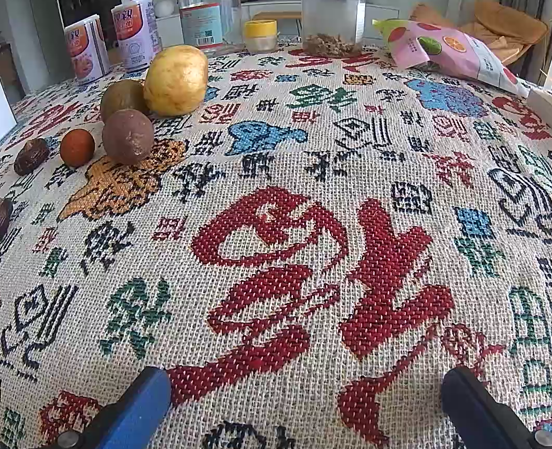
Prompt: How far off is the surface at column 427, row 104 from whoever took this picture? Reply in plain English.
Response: It's 260 millimeters away.

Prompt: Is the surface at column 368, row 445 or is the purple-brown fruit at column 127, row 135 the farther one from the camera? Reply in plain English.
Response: The purple-brown fruit at column 127, row 135 is the more distant one.

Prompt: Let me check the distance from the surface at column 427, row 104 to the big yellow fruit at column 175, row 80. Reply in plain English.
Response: About 217 millimeters apart.

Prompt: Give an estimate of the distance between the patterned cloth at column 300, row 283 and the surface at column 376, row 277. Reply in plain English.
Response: Somewhere around 33 millimeters.

